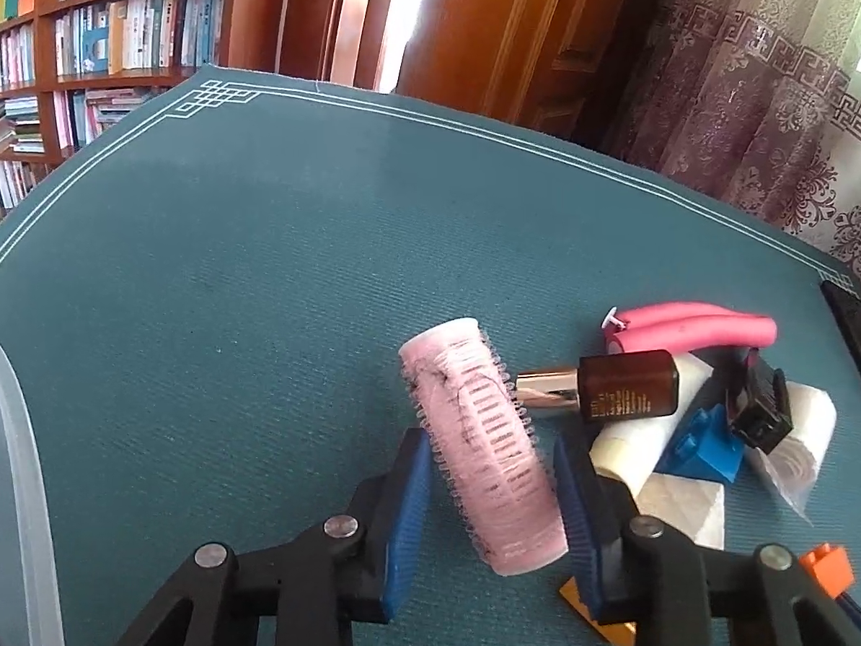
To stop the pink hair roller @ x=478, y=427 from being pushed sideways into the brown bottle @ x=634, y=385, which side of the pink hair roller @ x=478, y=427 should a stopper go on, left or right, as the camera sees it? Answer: right
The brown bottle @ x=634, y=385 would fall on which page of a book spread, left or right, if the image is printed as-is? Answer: right
